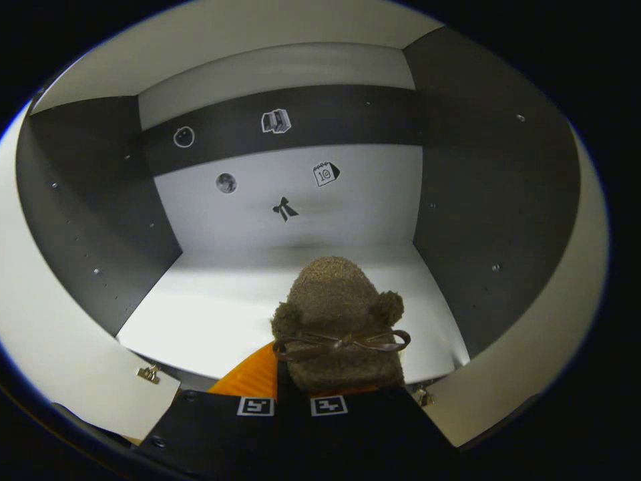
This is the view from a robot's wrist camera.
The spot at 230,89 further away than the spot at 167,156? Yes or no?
no
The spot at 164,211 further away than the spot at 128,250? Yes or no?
yes
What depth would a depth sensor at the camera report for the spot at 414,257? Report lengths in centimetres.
Maybe 37.3cm.
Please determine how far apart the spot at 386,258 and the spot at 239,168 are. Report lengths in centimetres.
~31.9cm
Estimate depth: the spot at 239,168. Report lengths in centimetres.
Around 33.2cm.
